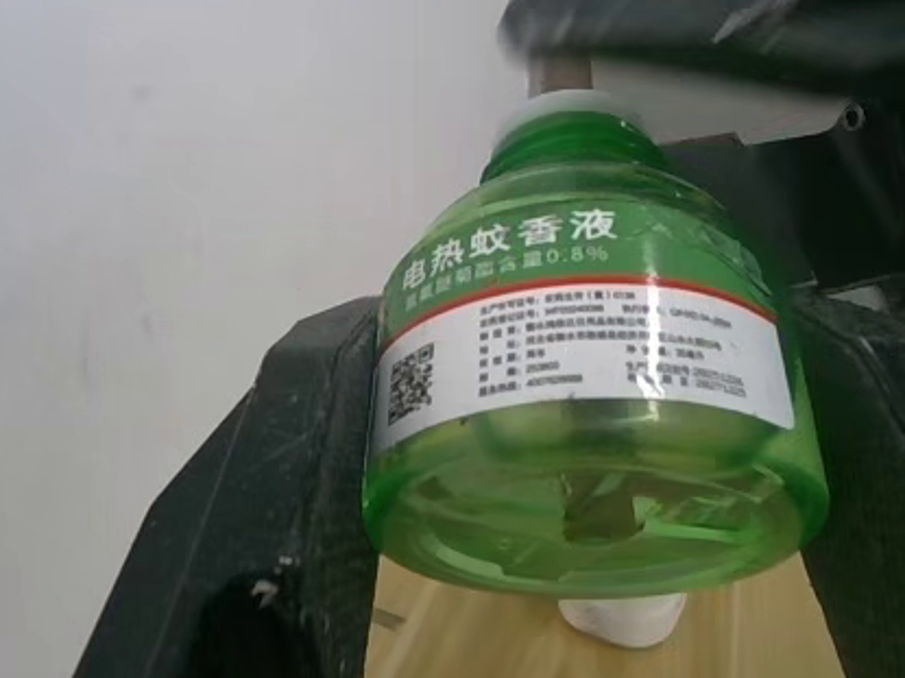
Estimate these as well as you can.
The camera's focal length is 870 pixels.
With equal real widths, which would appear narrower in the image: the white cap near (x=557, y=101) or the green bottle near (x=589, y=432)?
the white cap

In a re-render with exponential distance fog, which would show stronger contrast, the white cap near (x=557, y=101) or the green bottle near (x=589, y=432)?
the green bottle

